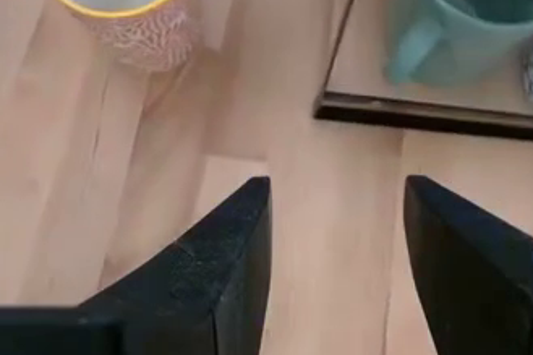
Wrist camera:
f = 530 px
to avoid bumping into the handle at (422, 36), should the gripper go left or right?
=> left
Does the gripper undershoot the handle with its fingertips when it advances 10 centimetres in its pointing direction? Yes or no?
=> yes
